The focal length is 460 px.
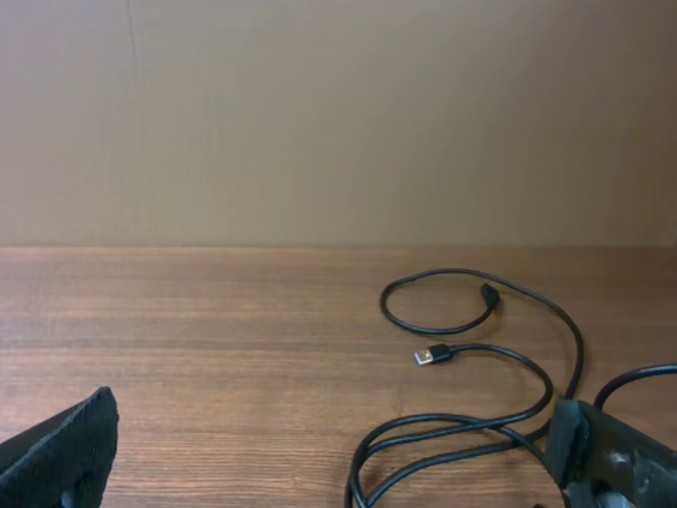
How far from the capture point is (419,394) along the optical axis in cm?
37.6

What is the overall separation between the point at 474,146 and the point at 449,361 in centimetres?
30.8

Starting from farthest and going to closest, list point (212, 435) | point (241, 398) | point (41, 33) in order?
point (41, 33) → point (241, 398) → point (212, 435)

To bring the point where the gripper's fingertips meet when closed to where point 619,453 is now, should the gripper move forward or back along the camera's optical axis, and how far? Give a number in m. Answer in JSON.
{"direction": "back", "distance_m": 0.020}

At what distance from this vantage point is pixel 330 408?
14.13 inches

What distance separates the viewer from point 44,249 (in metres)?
0.618

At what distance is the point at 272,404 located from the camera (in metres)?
0.363

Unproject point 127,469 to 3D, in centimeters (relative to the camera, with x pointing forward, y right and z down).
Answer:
(30.4, -14.1, 14.4)

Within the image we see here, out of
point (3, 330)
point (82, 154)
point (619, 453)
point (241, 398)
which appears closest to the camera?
point (619, 453)

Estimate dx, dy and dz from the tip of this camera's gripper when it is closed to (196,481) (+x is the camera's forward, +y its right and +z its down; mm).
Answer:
(203, -93, 114)

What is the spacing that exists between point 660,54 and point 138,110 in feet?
2.120

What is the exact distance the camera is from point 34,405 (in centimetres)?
35.5

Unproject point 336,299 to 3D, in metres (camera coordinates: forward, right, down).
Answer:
(0.513, -0.002, 0.051)

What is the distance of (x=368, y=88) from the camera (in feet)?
1.837

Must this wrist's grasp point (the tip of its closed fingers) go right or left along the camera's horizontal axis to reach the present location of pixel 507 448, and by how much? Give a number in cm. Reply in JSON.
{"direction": "right", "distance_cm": 12.0}

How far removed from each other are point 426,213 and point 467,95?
162mm

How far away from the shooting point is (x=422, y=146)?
0.593m

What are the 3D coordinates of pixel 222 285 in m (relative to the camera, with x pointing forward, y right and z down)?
(0.535, -0.136, 0.037)

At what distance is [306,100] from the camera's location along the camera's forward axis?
56.4cm

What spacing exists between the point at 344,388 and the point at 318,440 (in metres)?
0.059

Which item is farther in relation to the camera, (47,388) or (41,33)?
(41,33)

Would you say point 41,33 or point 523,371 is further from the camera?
point 41,33

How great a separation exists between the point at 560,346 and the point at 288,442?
0.912ft

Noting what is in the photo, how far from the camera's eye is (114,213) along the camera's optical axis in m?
0.620

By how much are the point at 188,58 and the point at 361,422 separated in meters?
0.451

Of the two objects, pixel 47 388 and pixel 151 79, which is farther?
pixel 151 79

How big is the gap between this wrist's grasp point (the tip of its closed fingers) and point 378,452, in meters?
0.251
